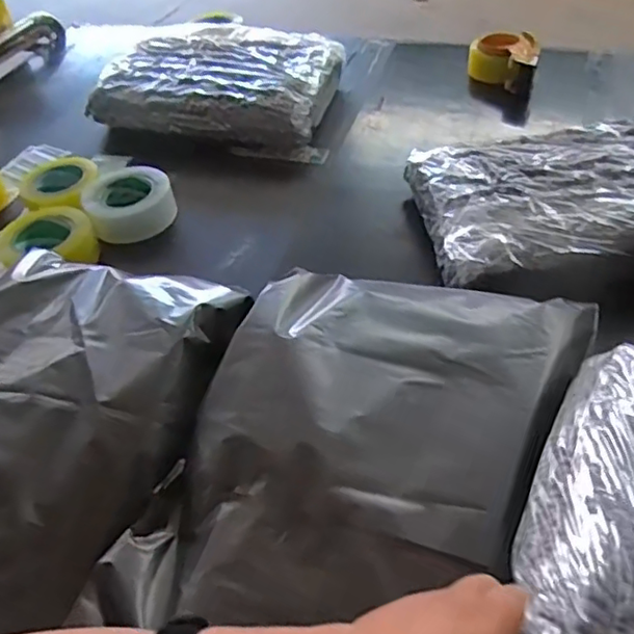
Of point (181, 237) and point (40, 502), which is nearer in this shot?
point (40, 502)

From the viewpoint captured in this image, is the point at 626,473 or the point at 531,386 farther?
the point at 531,386

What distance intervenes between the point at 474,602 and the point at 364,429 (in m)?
0.209

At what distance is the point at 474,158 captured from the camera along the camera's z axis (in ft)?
2.720

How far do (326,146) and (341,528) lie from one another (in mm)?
727

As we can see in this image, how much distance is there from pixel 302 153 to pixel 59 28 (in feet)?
2.965

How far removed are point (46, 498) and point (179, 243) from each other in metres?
0.447

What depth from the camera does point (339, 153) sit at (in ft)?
3.366

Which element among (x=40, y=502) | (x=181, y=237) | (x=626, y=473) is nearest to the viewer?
(x=626, y=473)

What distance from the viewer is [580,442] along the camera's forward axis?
45.2 cm

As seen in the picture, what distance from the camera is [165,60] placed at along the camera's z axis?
3.674ft

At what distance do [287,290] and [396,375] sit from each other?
151 mm

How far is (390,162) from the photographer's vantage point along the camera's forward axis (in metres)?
0.993

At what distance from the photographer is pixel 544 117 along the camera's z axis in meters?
1.071

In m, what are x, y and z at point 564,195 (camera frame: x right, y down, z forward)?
(0.298, -0.145, 0.763)

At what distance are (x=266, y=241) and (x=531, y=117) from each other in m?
0.536

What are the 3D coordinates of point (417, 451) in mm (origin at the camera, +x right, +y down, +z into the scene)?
(82, 110, 517)

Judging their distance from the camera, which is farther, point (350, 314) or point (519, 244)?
point (519, 244)

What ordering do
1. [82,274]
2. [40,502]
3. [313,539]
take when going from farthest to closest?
1. [82,274]
2. [40,502]
3. [313,539]

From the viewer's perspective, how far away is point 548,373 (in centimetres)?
58.1

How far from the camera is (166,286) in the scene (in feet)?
2.238

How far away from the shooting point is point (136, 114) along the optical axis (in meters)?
1.063

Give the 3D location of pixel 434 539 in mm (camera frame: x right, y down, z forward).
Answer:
(87, 164, 468)
